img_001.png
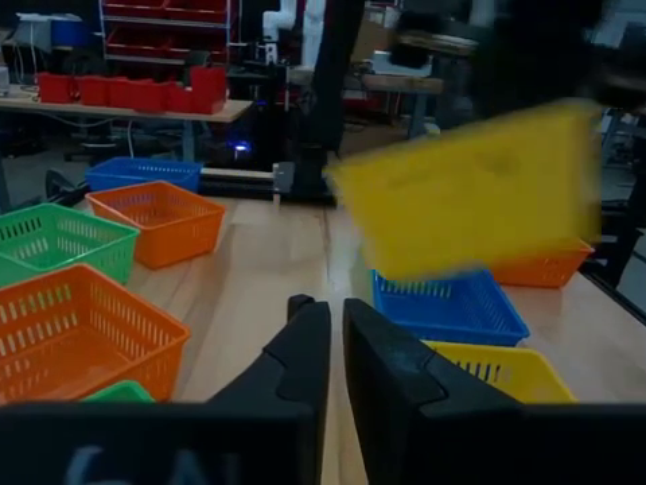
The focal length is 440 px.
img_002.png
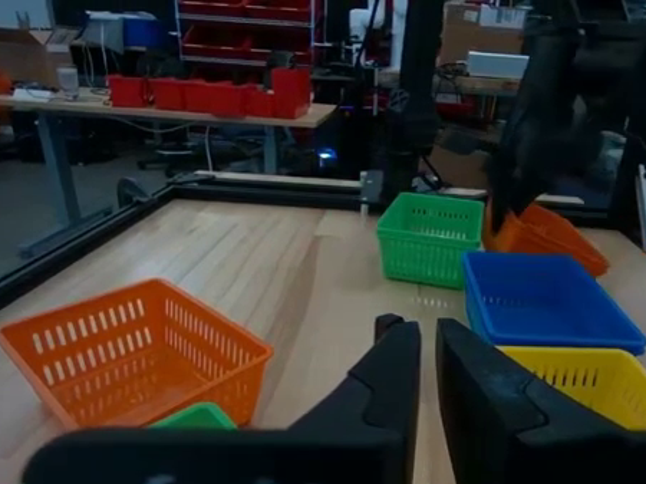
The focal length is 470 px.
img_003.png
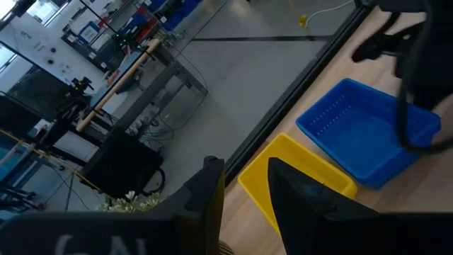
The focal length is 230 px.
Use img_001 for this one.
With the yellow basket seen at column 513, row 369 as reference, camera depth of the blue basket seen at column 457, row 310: farther.
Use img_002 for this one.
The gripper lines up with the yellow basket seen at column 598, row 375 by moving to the right.
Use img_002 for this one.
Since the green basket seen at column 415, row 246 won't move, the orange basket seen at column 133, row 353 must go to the right in the image to meet it.
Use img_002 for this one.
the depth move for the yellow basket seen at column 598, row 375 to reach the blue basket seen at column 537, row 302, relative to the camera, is farther
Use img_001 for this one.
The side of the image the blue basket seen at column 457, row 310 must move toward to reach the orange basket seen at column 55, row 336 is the left.
